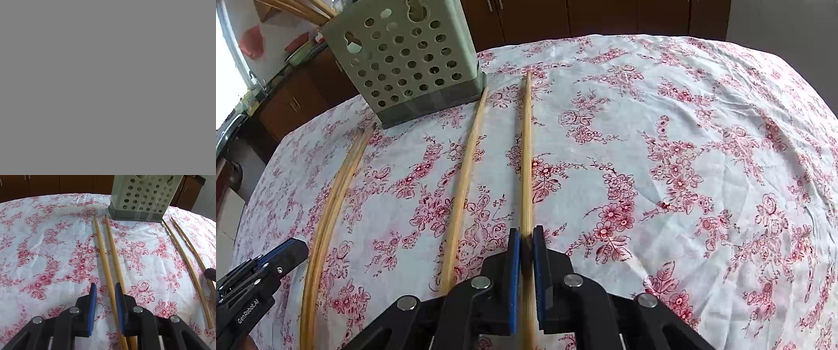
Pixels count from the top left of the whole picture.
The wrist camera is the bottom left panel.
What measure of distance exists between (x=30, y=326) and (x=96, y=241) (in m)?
0.153

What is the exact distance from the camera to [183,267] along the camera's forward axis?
7.19 inches

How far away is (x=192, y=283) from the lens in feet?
0.537

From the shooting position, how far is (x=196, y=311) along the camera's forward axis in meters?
0.133

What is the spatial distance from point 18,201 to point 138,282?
0.371 metres

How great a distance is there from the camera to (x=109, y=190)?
3.939 ft

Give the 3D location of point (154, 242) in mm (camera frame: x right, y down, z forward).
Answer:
(84, -36, 210)

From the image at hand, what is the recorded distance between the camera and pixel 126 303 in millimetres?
88

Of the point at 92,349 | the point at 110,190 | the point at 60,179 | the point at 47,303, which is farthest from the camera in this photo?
the point at 110,190

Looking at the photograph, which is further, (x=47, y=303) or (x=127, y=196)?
(x=127, y=196)

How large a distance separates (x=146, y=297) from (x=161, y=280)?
3.8 cm

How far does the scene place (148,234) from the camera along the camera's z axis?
0.727 feet

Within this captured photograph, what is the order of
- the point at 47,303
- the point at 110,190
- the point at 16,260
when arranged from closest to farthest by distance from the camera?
1. the point at 47,303
2. the point at 16,260
3. the point at 110,190

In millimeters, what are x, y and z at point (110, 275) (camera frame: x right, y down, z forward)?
(3, 17, 151)

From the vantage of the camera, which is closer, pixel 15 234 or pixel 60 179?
pixel 15 234

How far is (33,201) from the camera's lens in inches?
9.94

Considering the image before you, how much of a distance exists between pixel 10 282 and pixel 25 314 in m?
0.049

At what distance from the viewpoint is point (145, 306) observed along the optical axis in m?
0.134

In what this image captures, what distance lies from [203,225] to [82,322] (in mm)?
481

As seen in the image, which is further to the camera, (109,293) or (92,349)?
(109,293)

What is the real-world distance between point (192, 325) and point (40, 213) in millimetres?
335

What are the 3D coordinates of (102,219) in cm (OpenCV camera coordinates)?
(-1.1, -8.5, 22.8)

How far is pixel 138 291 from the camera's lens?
145 millimetres
